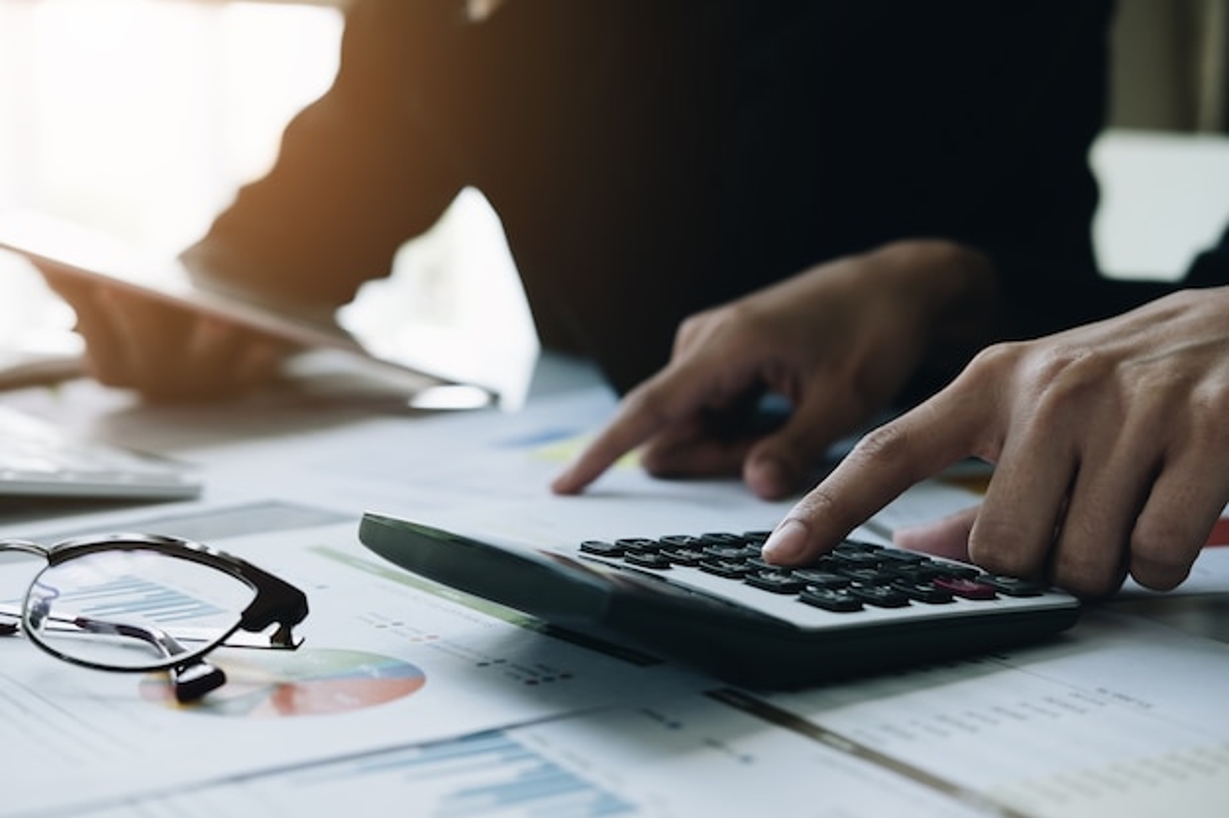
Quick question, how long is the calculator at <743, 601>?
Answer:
About 6.7 in.
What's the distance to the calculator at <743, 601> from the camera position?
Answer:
About 19.7 in.
